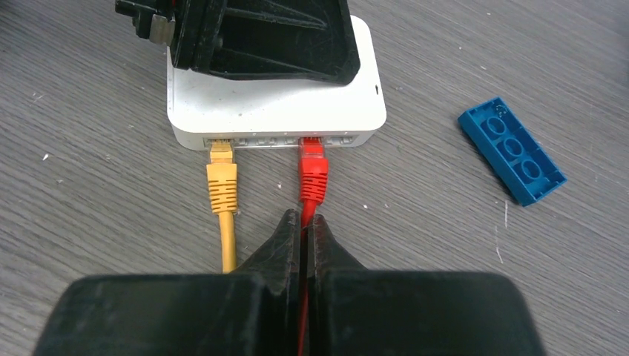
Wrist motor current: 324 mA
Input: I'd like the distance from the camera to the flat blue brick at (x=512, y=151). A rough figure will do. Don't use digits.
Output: Twenty centimetres
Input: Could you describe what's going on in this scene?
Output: A white box sits on a grey, wood-grained surface with a yellow cable and a red cable plugged into it. A blue toy brick lies off to the right. Black gripper parts reach in from the top and bottom of the view.
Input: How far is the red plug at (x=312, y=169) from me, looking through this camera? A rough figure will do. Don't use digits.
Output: Fifteen centimetres
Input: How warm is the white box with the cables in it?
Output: I can't tell its temperature from a photo.
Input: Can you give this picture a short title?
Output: Gripper over plugged-in cables
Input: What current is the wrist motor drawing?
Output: 324 mA
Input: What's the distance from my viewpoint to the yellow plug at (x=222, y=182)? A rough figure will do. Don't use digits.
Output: Fourteen centimetres
